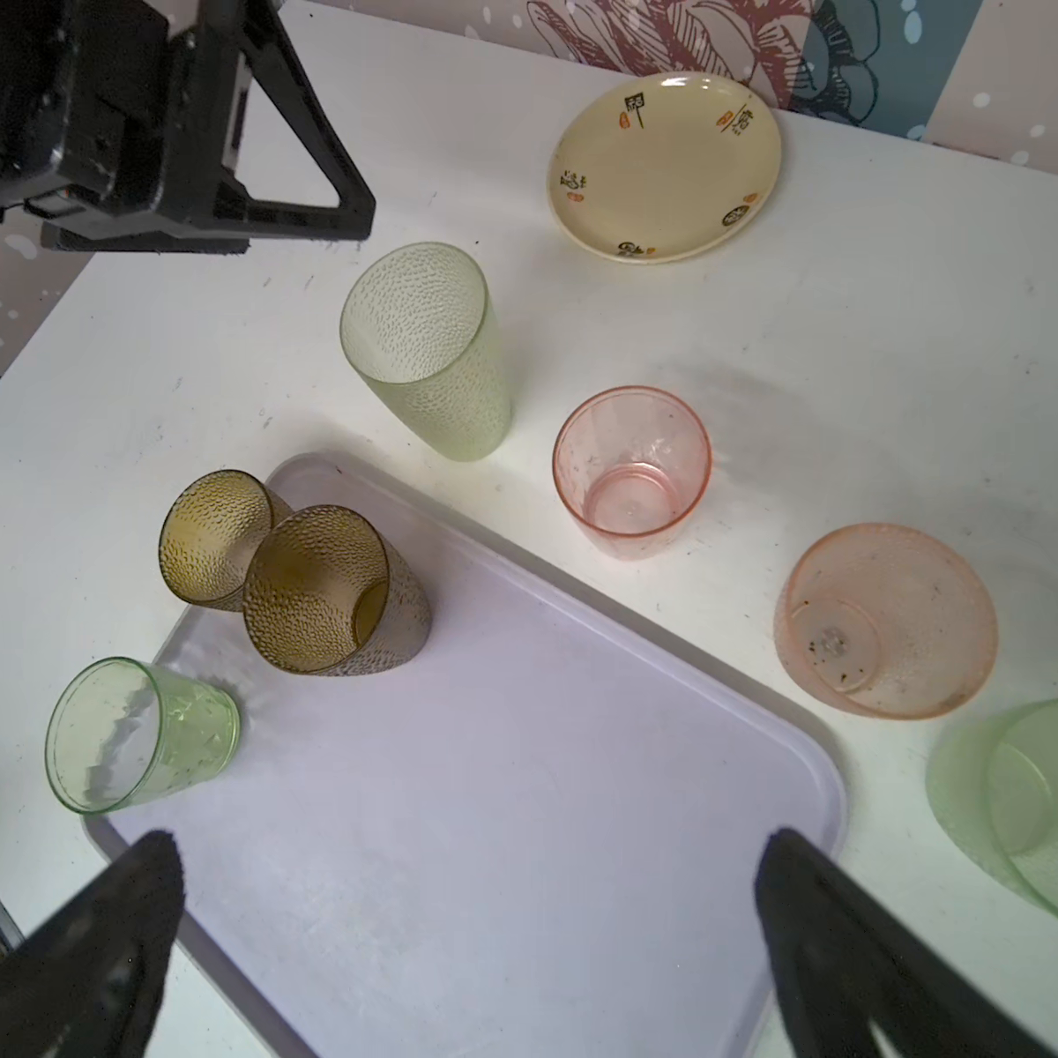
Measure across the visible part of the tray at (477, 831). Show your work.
Real span ≈ 31.0 cm
Edge pixels: (244, 716), (764, 1007)
Apparent span = √((764 − 244)² + (1007 − 716)²) = 596 px
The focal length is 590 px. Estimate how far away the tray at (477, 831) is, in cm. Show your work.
Depth = focal length × real span ÷ apparent span = 590 × 31.0 ÷ 596 = 30.7 cm
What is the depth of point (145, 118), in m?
0.159
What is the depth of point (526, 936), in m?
0.302
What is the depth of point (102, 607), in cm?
43.6
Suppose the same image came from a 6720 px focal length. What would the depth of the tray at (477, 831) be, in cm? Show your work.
Depth = focal length × real span ÷ apparent span = 6720 × 31.0 ÷ 596 = 349.5 cm
